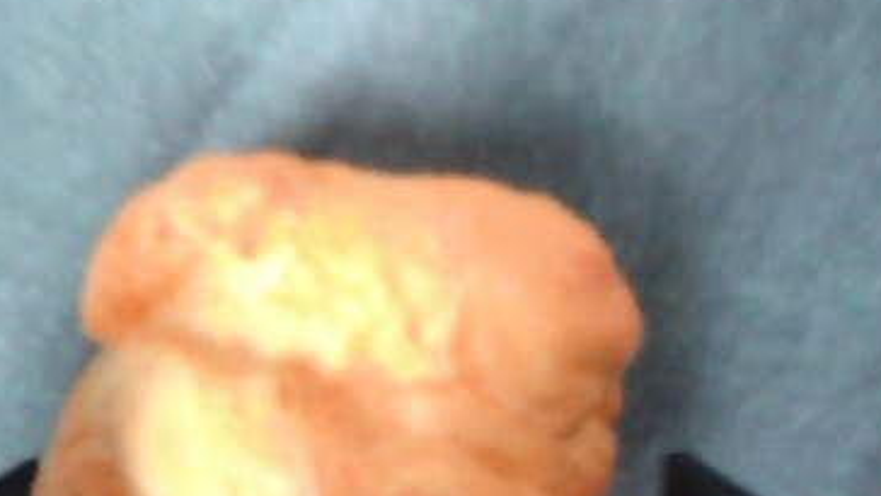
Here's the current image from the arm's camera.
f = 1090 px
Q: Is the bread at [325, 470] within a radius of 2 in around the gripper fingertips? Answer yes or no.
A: yes
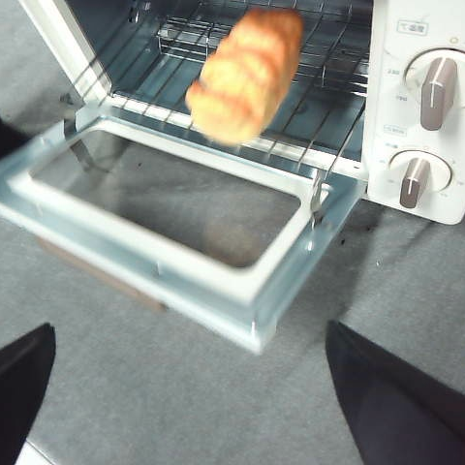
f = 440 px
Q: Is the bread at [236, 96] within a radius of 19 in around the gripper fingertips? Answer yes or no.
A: yes
